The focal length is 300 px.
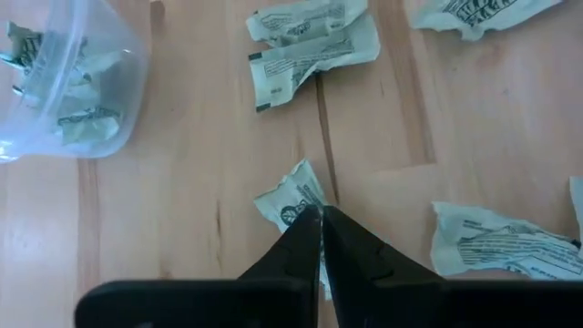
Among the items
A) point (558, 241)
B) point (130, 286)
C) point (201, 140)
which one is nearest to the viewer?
point (130, 286)

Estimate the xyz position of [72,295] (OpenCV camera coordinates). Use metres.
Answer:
(-0.108, 0.062, 0.142)

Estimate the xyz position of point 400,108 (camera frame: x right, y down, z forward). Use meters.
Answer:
(0.047, -0.026, 0.131)

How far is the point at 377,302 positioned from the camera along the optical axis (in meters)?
0.05

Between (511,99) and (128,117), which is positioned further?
(128,117)

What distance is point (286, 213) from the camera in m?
0.13

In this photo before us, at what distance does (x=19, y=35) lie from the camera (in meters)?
0.14

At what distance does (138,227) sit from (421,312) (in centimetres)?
13.9

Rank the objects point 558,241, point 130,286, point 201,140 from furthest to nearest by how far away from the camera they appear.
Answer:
point 201,140 → point 558,241 → point 130,286

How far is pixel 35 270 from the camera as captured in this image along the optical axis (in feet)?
0.49

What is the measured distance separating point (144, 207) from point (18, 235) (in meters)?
0.07

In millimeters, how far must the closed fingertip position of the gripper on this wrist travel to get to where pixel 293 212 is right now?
21

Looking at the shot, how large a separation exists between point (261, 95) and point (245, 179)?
40 millimetres

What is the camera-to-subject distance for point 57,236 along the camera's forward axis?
0.15 meters

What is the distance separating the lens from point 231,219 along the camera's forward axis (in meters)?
0.14

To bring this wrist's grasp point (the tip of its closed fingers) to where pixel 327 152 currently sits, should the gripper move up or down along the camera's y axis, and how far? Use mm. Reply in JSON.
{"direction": "up", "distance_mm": 26}

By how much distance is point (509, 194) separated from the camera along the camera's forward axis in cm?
11.8

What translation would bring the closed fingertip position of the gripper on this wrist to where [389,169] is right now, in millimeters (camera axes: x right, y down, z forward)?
(31, -18, 18)

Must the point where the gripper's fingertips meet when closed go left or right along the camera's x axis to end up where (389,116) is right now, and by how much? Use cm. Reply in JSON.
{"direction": "right", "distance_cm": 3.2}

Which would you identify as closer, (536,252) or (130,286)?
(130,286)

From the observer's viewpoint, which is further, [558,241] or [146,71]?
[146,71]

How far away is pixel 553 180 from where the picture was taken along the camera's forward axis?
11.6 centimetres

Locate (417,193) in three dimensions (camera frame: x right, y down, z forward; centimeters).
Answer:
(5.2, 1.1, 12.4)

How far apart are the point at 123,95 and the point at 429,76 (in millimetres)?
147

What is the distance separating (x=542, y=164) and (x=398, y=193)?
0.06 m

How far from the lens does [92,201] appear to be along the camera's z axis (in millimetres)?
149
